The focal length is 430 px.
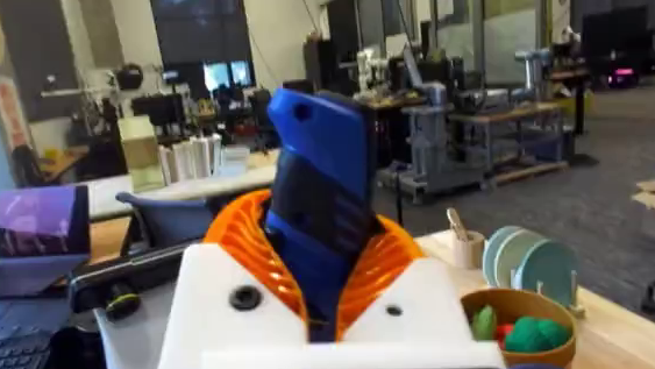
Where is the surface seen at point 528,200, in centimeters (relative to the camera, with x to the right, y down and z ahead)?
(177.4, 14.3, 381.1)

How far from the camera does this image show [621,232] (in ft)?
9.98

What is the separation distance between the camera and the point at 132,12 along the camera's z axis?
5396 mm

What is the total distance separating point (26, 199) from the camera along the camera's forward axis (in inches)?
49.33

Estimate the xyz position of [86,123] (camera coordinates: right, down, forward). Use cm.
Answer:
(-223.2, -56.2, 387.2)

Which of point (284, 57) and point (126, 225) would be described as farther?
point (284, 57)

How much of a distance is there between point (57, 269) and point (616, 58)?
5.38m

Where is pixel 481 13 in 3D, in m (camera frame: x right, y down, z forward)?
(1.820, -2.037, 5.086)

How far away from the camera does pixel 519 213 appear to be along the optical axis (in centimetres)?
351.8

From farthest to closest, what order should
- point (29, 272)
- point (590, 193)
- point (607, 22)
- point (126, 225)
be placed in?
point (607, 22) → point (590, 193) → point (126, 225) → point (29, 272)

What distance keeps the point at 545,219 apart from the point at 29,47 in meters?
4.08

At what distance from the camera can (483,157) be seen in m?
4.20

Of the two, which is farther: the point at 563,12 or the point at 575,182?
the point at 563,12

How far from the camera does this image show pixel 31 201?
1.25 m

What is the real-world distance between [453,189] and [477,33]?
2165mm

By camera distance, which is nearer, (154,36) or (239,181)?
(239,181)

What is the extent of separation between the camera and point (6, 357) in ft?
2.35

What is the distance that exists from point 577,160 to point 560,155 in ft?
2.04

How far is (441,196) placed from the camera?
13.181 ft

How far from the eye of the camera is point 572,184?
414.3cm

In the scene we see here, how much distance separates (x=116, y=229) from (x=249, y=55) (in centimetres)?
508.7

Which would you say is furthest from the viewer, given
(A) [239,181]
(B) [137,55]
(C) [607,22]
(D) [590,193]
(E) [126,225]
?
(B) [137,55]

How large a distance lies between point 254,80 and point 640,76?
15.306ft
